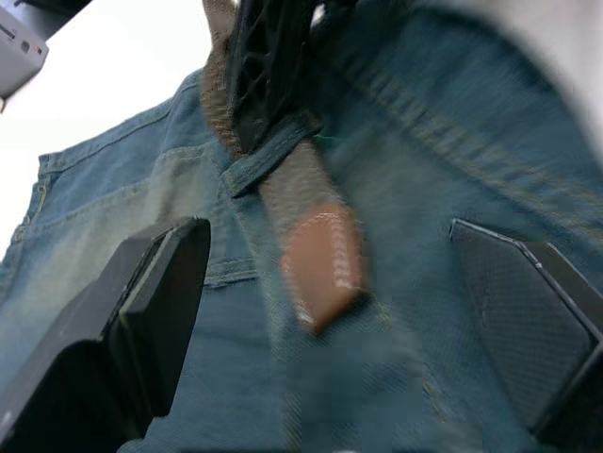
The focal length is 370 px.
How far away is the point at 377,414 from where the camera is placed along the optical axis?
0.316 ft

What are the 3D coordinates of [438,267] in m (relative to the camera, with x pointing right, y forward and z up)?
(0.039, 0.104, -0.012)

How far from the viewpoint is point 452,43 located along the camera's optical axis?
12.8 cm

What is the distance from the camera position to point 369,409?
0.320ft

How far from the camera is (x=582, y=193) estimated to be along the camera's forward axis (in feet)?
0.30

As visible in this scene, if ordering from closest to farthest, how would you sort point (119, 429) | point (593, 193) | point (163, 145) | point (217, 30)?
point (119, 429), point (593, 193), point (217, 30), point (163, 145)

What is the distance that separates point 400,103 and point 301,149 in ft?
0.13

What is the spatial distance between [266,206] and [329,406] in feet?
0.25

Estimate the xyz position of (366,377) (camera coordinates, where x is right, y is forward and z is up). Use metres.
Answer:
(0.018, 0.100, -0.041)

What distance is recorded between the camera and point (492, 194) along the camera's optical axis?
10.4 cm

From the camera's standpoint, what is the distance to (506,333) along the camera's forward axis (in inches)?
3.03

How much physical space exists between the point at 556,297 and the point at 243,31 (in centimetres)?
11.9

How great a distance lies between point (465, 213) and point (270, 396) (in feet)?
0.27

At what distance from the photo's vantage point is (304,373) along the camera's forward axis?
0.11 m

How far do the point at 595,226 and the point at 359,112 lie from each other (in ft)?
0.28

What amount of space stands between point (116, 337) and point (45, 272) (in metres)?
0.24

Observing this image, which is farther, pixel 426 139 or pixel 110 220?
pixel 110 220

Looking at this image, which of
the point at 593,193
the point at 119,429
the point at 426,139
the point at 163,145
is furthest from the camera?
the point at 163,145

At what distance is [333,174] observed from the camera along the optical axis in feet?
0.45

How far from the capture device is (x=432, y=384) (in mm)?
92

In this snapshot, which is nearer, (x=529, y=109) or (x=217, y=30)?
(x=529, y=109)

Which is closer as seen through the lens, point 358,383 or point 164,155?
point 358,383

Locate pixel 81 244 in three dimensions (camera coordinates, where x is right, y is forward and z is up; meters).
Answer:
(-0.140, 0.238, -0.013)
